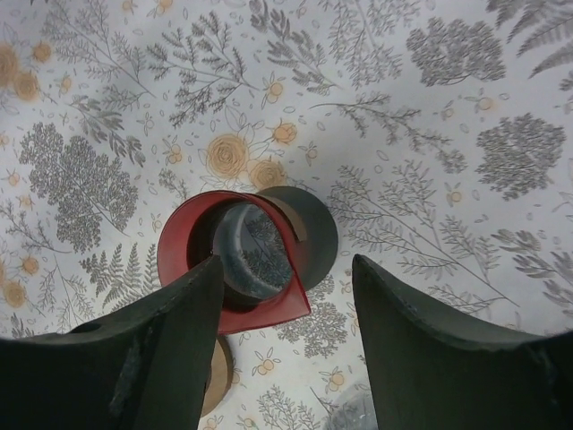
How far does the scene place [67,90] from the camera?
0.349 metres

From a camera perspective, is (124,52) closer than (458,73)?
No

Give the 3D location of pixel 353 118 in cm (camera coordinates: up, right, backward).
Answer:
(8.1, 5.1, -28.4)

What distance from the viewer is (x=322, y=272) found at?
0.288 meters

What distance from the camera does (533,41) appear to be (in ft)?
0.827

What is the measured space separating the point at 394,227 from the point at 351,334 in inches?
3.73

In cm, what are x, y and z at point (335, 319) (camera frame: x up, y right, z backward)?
(-8.4, 3.8, -29.2)

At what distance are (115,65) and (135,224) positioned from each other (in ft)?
0.506

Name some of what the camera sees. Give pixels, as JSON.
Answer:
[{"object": "red cone-shaped coffee filter", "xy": [269, 300]}, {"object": "tan band", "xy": [294, 220]}]

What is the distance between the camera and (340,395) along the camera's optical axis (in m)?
0.293

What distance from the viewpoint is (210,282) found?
0.124 meters

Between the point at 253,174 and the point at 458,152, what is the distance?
0.543ft

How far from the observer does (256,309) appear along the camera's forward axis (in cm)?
18.7

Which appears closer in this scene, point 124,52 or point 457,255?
point 457,255

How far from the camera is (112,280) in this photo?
1.125 ft

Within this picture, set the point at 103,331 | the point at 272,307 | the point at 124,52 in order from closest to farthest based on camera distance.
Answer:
1. the point at 103,331
2. the point at 272,307
3. the point at 124,52

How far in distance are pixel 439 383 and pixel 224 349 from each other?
0.894 ft

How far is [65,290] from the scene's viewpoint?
35.7 cm
